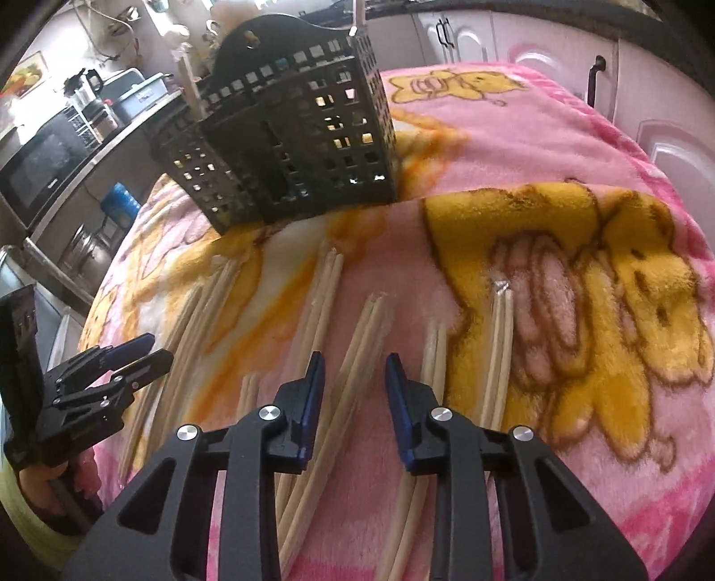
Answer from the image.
Measured in 3D, the distance from the point at (329, 133) to the point at (396, 237) is 7.5 cm.
The straight-line distance between the point at (424, 93) and the point at (236, 212) is 29.0 cm.
Measured point to point, the point at (548, 217) and the point at (341, 388) are 15.0 cm apart.
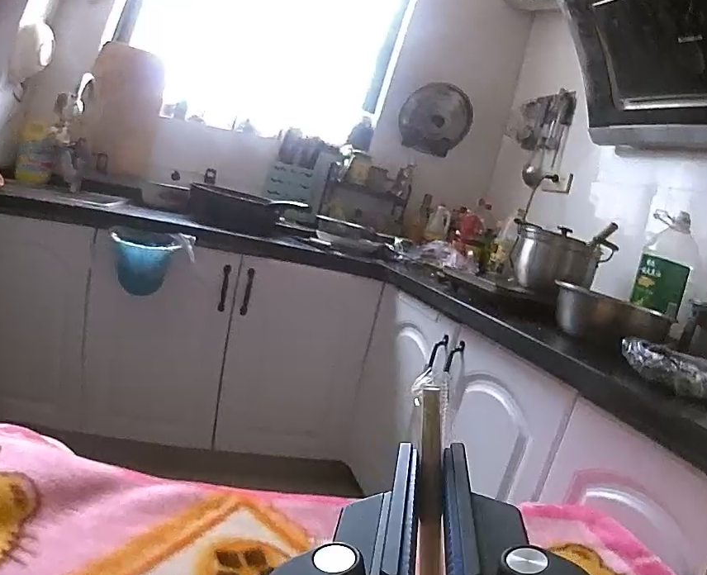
Measured in 3D, the distance from the point at (281, 235) to the point at (172, 286) is 35.7 cm.
The straight-line distance between the point at (92, 429) and the point at (111, 496) is 106.2 cm.
Measured point to point, the point at (421, 54) and the point at (261, 82) are 64.6 cm apart.
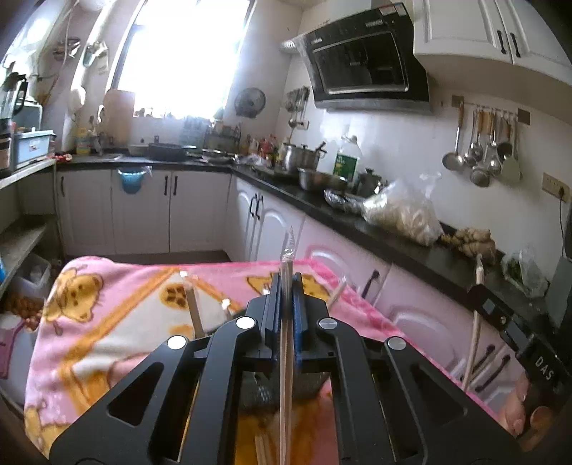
Measured in 3D, the distance from the point at (316, 352) to the point at (434, 198) is 109.3 cm.
The straight-line distance between the point at (384, 79) and the point at (164, 98) is 170.5 cm.
Measured point to point, the point at (242, 162) and the point at (276, 50) are 131.2 cm apart.
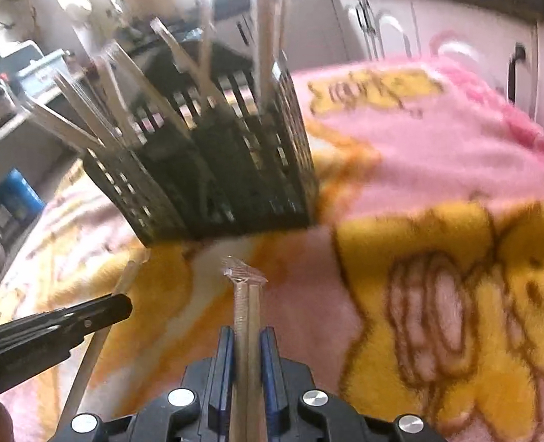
Measured in 3D, the distance from the point at (483, 205) to the point at (233, 175) is 18.5 cm.
The straight-line distance between the point at (151, 295) and the point at (330, 62) is 146.6 cm.
Measured point to point, the point at (19, 94) and the point at (74, 146) are 121.0 cm apart.
